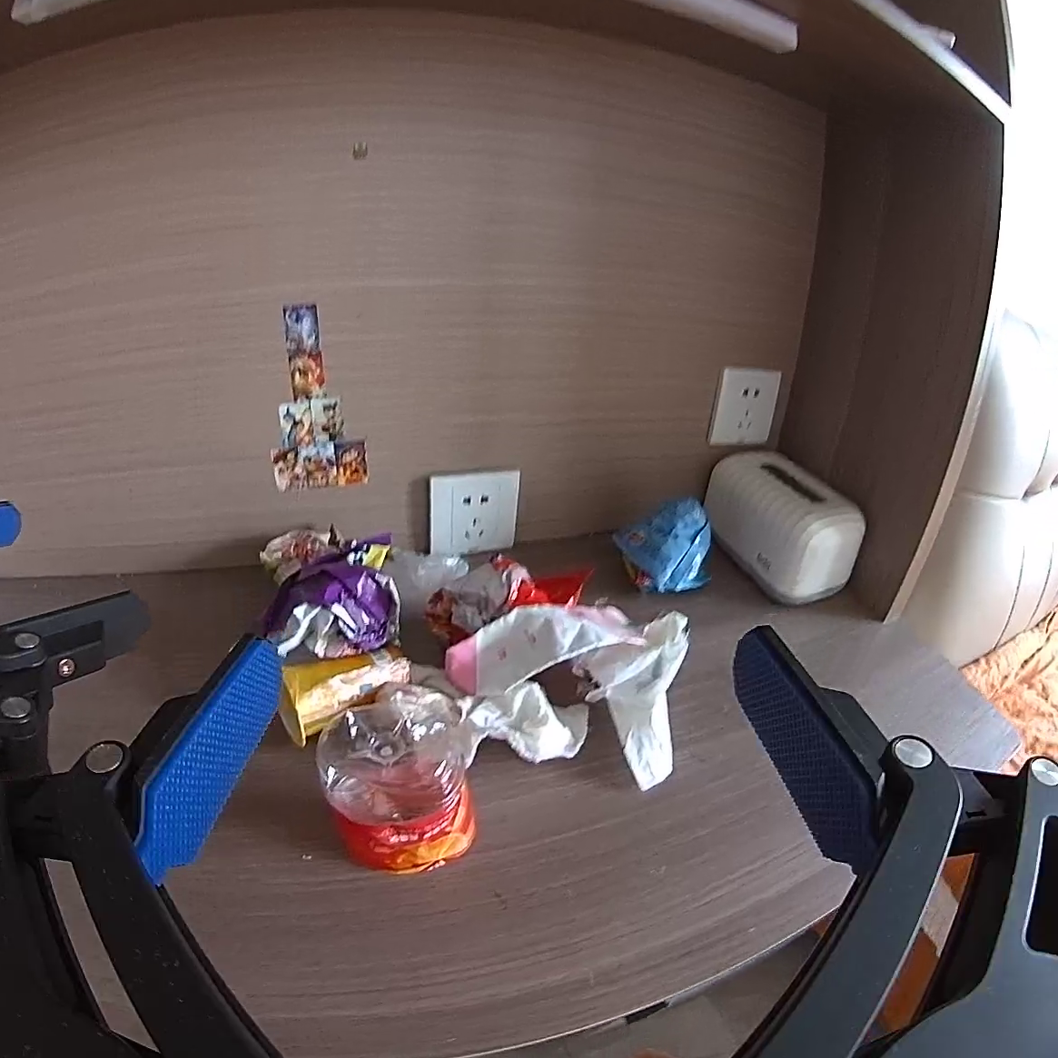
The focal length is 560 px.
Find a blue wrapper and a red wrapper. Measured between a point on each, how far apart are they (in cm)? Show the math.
Blue wrapper: pixel (667, 548), depth ≈ 48.1 cm
Red wrapper: pixel (499, 593), depth ≈ 39.4 cm
Gap across the image ≈ 14.9 cm
Depth gap = 48.1 - 39.4 = 8.7 cm
Distance = √(gap across the image² + depth gap²) = √(14.9² + 8.7²) = 17.3 cm
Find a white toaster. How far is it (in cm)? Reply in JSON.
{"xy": [786, 529], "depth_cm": 47.7}
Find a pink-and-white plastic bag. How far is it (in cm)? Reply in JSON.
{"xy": [554, 643], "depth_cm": 35.0}
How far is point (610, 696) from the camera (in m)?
0.349
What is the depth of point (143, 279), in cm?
36.1
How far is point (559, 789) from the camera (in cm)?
31.7
